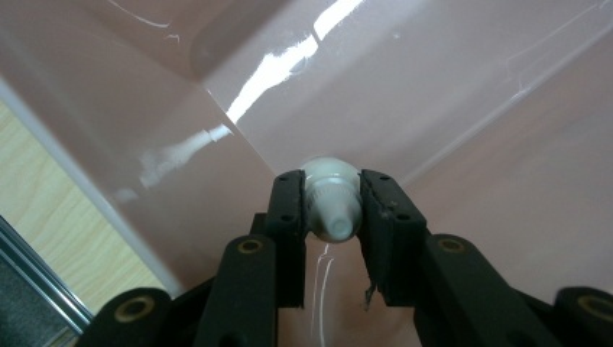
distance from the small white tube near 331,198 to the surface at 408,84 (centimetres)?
approximately 11.6 cm
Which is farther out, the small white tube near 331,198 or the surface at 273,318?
the small white tube near 331,198
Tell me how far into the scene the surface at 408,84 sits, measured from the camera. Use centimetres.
approximately 17.8 cm
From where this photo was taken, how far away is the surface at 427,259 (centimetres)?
approximately 6.8 cm
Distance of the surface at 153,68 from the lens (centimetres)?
approximately 13.1 cm
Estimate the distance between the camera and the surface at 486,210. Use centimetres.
approximately 18.5 cm
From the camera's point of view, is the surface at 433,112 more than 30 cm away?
no
